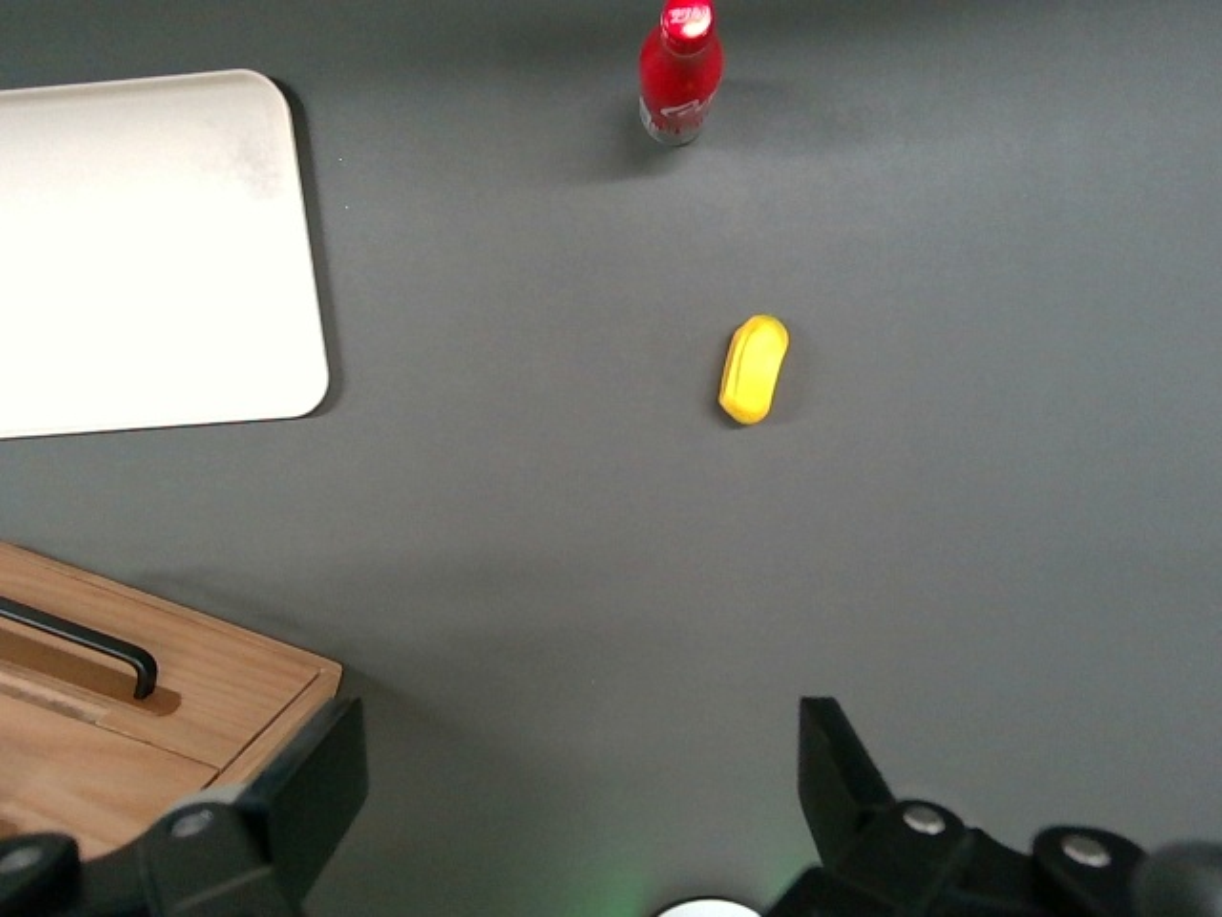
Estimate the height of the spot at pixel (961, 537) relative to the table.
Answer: The spot at pixel (961, 537) is 0 mm above the table.
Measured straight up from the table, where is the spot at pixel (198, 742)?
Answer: Relative to the table, the height of the spot at pixel (198, 742) is 145 mm.
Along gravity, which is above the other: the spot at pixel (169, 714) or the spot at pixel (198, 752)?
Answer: The one that's higher is the spot at pixel (198, 752).
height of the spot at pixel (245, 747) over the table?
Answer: Relative to the table, the height of the spot at pixel (245, 747) is 136 mm.
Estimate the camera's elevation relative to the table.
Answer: The lens's height over the table is 597 mm.
